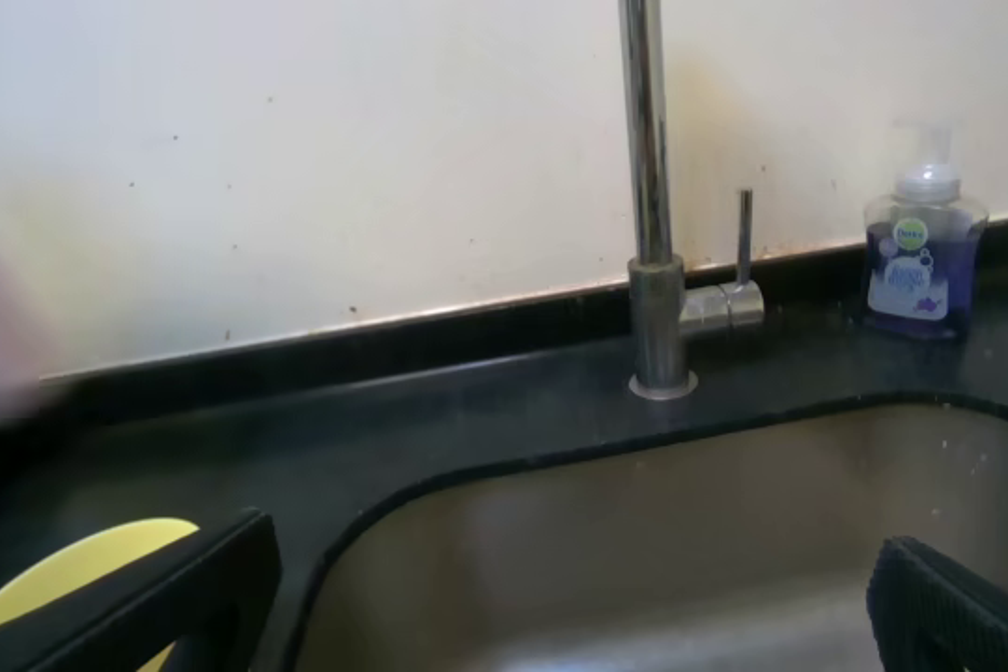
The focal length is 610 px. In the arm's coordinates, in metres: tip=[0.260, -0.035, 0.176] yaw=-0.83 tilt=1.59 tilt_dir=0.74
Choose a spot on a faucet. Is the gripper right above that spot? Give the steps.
Faucet: pixel (646, 206)
Spot straight below the gripper: below the image
Offset right in the image ≈ 0.036 m
Offset up in the image ≈ 0.319 m
Image right, in the arm's axes = (cos(yaw), sin(yaw)) = (cos(-0.83), sin(-0.83)) = (0.675, -0.738)
Image up, in the arm's axes = (-sin(yaw), cos(yaw)) = (0.738, 0.675)
Move = offset right × image right + offset up × image up = 0.036 × (0.675, -0.738) + 0.319 × (0.738, 0.675) = (0.260, 0.189) m
New position = tip + move = (0.260, -0.035) + (0.260, 0.189) = (0.520, 0.154) m
Distance to move = √(0.260² + 0.189²) = 0.321 m
Lined up (within 0.02 m)? 0.321 ≥ 0.02, so no
